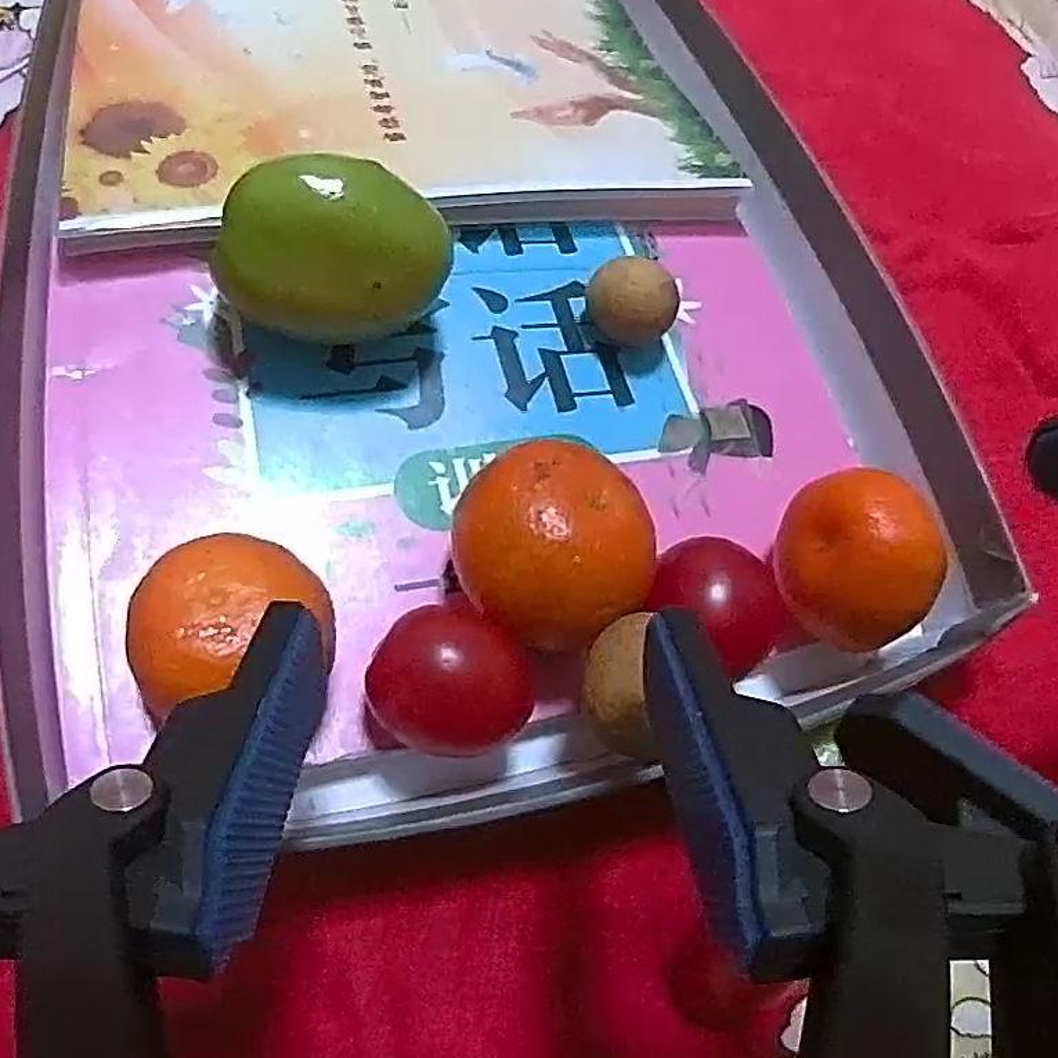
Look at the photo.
Which direction, right or left, in the image should the small brown fruit @ 634,299 be carried to place it onto the cherry tomato @ 450,679?
Left
If the green fruit @ 327,249 and the small brown fruit @ 634,299 were packed into a tray keeping their left-to-right order from the photo, which end would the small brown fruit @ 634,299 go in, right or left?
Right
Set down on a tray, which would leave less free space on it, the green fruit @ 327,249 or the small brown fruit @ 634,299?
The green fruit
If you resized a life-size image of the green fruit @ 327,249 to match the actual dimensions of the small brown fruit @ 634,299, would you be shrinking it?
Yes
If the green fruit @ 327,249 slid sideways at a constant speed, which way, right or left, would get it out of the photo sooner?
Left
